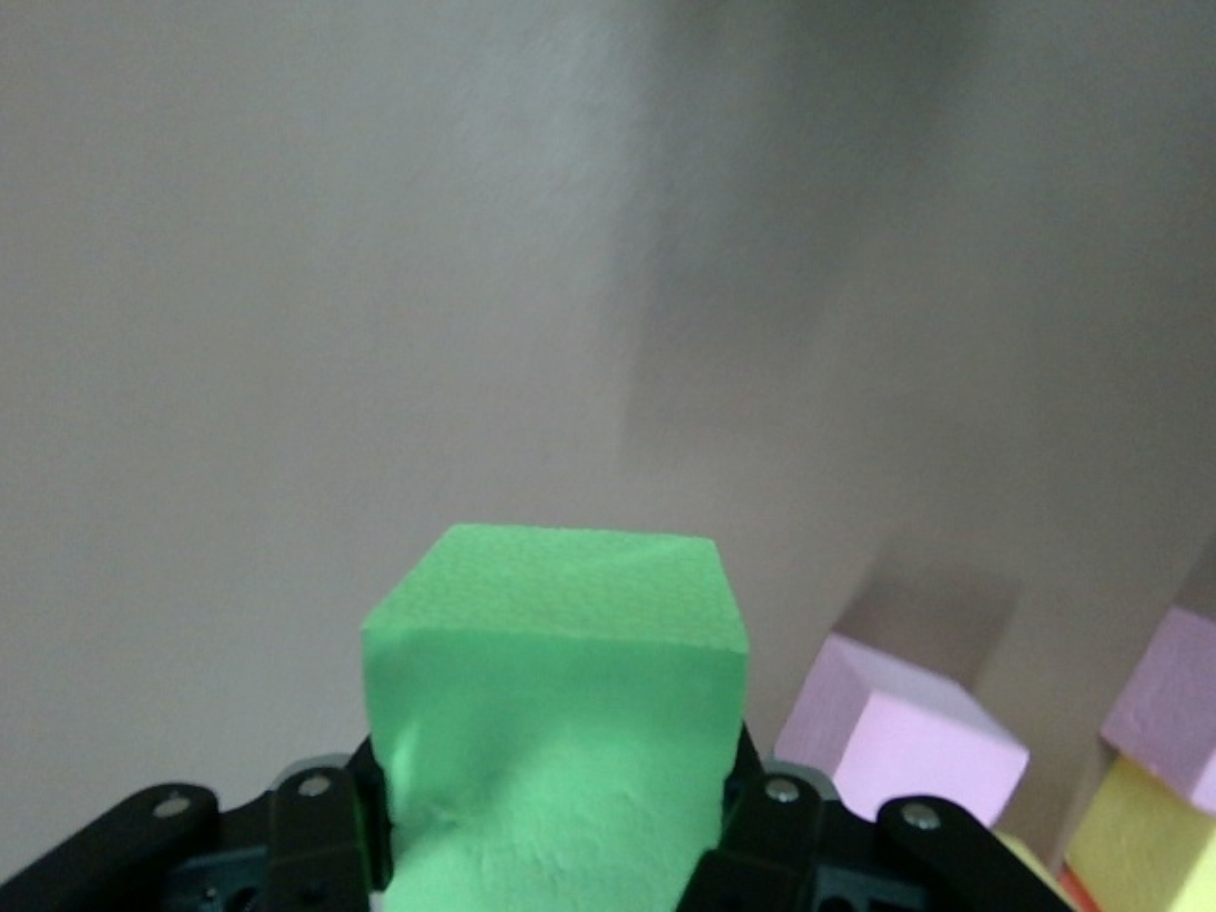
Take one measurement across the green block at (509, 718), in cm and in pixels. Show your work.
Real span ≈ 5.9 cm
Edges: (369, 718), (740, 718)
Span in the image = 740 - 369 = 371 px
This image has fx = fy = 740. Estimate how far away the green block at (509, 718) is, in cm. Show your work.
Depth = focal length * real span / span in the image = 740 * 5.9 / 371 = 11.8 cm
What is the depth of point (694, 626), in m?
0.118
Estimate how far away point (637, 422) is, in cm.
30.5
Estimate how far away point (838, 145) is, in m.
0.290
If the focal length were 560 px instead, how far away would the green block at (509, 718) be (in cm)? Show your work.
Depth = focal length * real span / span in the image = 560 * 5.9 / 371 = 8.9 cm
